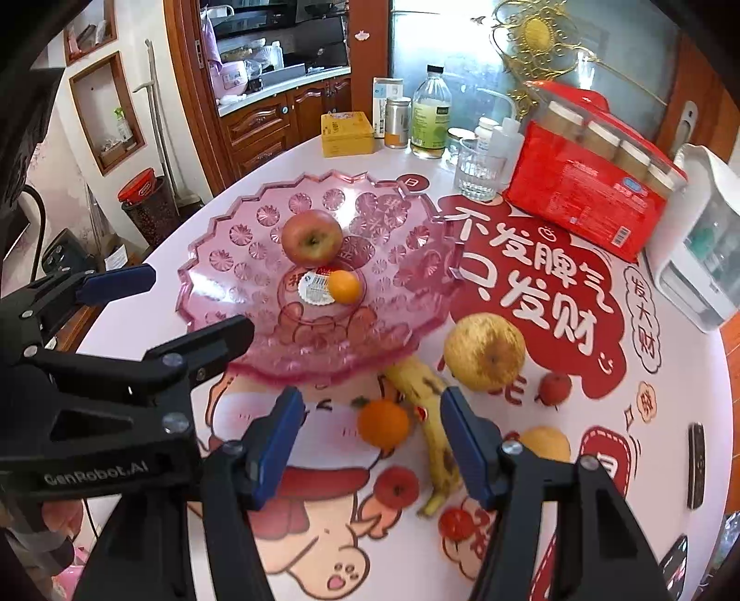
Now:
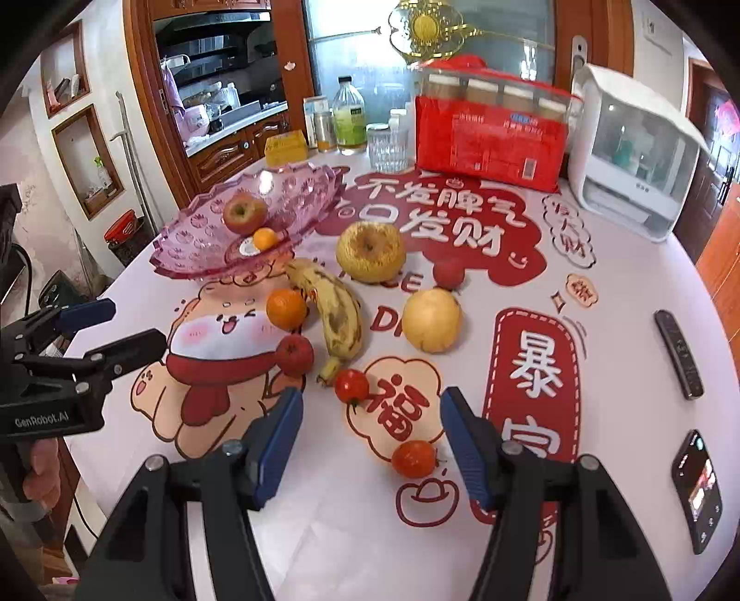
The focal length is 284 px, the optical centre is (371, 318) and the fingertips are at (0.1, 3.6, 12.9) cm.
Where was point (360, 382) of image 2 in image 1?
[467, 525]
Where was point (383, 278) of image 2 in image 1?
[494, 390]
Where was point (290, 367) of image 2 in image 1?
[392, 503]
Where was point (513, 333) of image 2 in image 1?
[590, 456]
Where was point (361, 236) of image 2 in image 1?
[489, 348]
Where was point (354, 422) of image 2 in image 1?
[448, 549]
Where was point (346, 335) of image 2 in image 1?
[458, 476]
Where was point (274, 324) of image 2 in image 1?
[362, 433]
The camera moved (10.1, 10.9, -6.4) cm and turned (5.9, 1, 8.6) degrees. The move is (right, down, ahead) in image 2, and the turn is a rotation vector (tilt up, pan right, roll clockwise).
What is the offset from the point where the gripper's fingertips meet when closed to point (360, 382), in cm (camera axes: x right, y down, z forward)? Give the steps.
Match in image 1: (467, 525)
Lens distortion: too large to triangulate
Estimated depth: about 20.8 cm
Right of the camera = (x - centre x) * depth / focal length = (360 - 371) * 20.8 / 284 = -0.8 cm
Down from the camera = (y - centre y) * depth / focal length = (382 - 318) * 20.8 / 284 = 4.7 cm
From the fingertips = (right, down, depth) - fingertips = (-0.8, 4.7, 20.8) - (0.1, 3.6, 12.9) = (-0.9, 1.1, 7.9) cm
Between the fingers? no
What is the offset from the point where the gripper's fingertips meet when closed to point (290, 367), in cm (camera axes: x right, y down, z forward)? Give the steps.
Match in image 1: (392, 503)
Lens distortion: too large to triangulate
Estimated depth: about 22.2 cm
Right of the camera: about -6.6 cm
Down from the camera: about 4.0 cm
From the fingertips = (right, down, depth) - fingertips = (-6.6, 4.0, 22.2) - (0.1, 3.6, 12.9) = (-6.7, 0.4, 9.3) cm
Between the fingers? no
